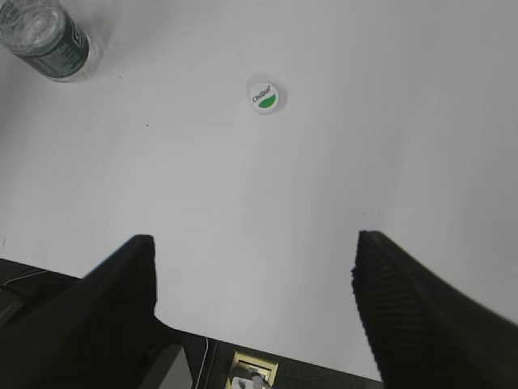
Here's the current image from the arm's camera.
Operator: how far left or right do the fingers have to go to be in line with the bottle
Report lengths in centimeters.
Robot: 17.2 cm left
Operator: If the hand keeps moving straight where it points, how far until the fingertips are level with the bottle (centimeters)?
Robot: about 24.8 cm
